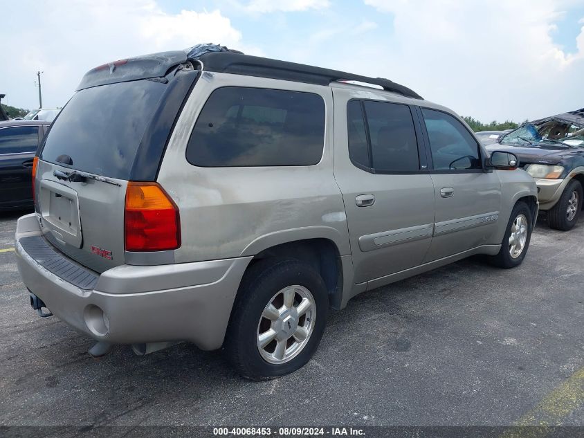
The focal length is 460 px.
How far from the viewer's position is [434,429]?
2.33 meters

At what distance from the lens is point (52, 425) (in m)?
2.29

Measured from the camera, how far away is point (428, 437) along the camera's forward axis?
7.44ft

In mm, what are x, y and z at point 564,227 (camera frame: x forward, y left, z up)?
(6833, -4050, -123)

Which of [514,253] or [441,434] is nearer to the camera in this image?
[441,434]

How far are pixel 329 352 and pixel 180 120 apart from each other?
1.80 m

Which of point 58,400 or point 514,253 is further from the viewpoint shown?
point 514,253

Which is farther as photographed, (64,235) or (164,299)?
(64,235)

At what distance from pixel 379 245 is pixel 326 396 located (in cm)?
109

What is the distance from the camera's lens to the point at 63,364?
2858 mm

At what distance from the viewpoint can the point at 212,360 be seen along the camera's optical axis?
2.97 m

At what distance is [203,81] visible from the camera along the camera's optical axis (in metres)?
2.35

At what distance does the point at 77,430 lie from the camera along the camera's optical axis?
2.25m

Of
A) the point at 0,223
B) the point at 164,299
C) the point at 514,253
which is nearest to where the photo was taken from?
the point at 164,299

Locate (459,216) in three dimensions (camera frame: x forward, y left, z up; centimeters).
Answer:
(390, -141, 2)

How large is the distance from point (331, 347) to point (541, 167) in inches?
205

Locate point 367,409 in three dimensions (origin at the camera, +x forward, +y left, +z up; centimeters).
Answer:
(247, -41, -102)

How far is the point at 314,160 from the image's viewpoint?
2818 millimetres

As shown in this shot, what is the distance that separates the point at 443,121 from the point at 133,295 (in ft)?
9.87

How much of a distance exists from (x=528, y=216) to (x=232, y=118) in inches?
151

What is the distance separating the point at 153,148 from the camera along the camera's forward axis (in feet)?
7.21

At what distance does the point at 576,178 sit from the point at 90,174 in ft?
23.1

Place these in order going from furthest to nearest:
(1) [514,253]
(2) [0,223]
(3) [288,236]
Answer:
(2) [0,223] > (1) [514,253] > (3) [288,236]
